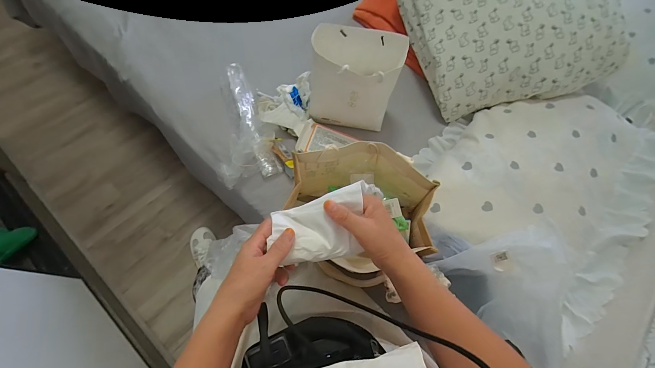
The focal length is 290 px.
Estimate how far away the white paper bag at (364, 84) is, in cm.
69.1
